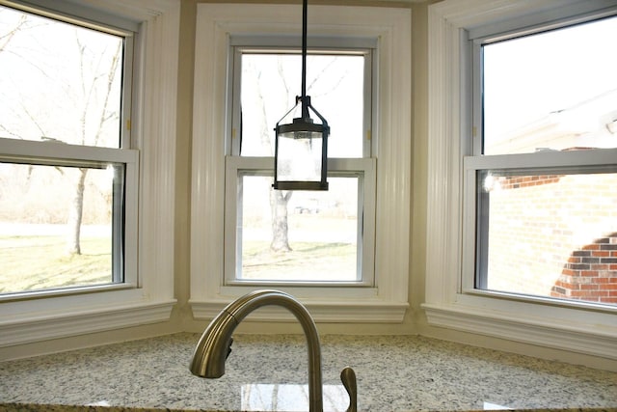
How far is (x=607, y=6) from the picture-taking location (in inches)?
59.6

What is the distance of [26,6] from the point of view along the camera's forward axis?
154 centimetres

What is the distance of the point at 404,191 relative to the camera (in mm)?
1775

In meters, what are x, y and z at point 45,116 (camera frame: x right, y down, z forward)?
(-0.96, -0.33, 1.60)

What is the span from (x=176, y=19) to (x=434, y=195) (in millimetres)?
1262

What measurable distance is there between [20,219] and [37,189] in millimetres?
118

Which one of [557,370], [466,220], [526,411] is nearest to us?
[526,411]

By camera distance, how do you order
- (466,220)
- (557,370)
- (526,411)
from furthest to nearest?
1. (466,220)
2. (557,370)
3. (526,411)

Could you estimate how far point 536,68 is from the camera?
1648mm

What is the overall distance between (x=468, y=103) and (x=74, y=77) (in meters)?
1.53

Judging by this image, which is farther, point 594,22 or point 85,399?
point 594,22

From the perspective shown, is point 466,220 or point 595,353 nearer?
point 595,353

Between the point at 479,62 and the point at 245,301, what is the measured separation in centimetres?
144

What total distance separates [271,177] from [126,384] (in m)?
0.93

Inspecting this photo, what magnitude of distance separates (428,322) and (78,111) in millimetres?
1591

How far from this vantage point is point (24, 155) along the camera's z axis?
1535 mm

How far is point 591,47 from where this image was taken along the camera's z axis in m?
1.55

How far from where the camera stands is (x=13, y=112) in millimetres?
1542

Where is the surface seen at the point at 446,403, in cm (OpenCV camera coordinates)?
(38, 54, 120)

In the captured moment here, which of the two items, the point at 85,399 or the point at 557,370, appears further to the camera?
the point at 557,370

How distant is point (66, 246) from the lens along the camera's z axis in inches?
64.2

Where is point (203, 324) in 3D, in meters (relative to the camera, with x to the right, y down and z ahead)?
(-0.43, 0.48, 1.78)

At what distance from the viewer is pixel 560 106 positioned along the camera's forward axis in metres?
1.60
